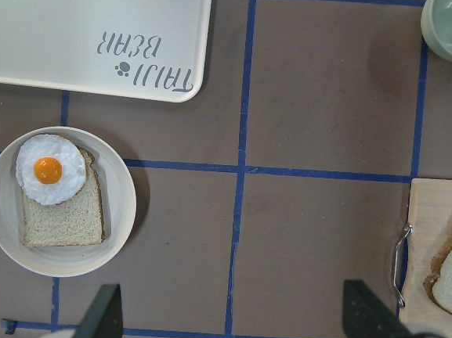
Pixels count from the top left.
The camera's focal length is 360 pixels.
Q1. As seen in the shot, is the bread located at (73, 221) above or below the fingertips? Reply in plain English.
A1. In the shot, the bread located at (73, 221) is above the fingertips.

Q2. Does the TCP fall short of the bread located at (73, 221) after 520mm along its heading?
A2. No

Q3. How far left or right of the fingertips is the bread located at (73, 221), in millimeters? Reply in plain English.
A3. Lining my fingers up with the bread located at (73, 221) takes a sideways move of 185mm left.

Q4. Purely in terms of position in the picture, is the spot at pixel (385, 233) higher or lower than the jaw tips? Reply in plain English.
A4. In the picture, the spot at pixel (385, 233) appears higher than the jaw tips.

